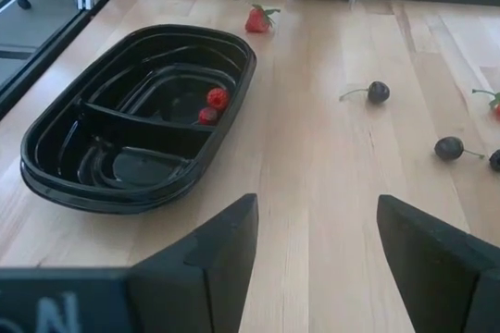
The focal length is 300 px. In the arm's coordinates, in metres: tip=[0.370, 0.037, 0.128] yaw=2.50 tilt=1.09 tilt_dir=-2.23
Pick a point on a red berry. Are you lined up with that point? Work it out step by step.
Red berry: pixel (218, 96)
Going straight down, the gripper lands at: (294, 322)
Gap right in the image: about -0.082 m
Gap up in the image: about 0.213 m
Image right, in the arm's axes = (cos(yaw), sin(yaw)) = (cos(2.50), sin(2.50)) = (-0.801, 0.598)
Image up, in the arm's axes = (-sin(yaw), cos(yaw)) = (-0.598, -0.801)
Move = gap right * image right + gap up * image up = -0.082 * (-0.801, 0.598) + 0.213 * (-0.598, -0.801) = (-0.062, -0.220) m
Target = tip + move = (0.370, 0.037) + (-0.062, -0.220) = (0.308, -0.183) m
Length of the move = sqrt((-0.062)^2 + (-0.220)^2) = 0.229 m
Lined up (within 0.02 m)? 0.229 >= 0.02, so no
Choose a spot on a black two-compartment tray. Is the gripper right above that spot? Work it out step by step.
Black two-compartment tray: pixel (118, 148)
Going straight down, the gripper lands at: (294, 322)
Gap right in the image: about -0.168 m
Gap up in the image: about 0.145 m
Image right, in the arm's axes = (cos(yaw), sin(yaw)) = (cos(2.50), sin(2.50)) = (-0.801, 0.598)
Image up, in the arm's axes = (-sin(yaw), cos(yaw)) = (-0.598, -0.801)
Move = gap right * image right + gap up * image up = -0.168 * (-0.801, 0.598) + 0.145 * (-0.598, -0.801) = (0.048, -0.217) m
Target = tip + move = (0.370, 0.037) + (0.048, -0.217) = (0.418, -0.180) m
Length of the move = sqrt(0.048^2 + (-0.217)^2) = 0.222 m
Lined up (within 0.02 m)? 0.222 >= 0.02, so no
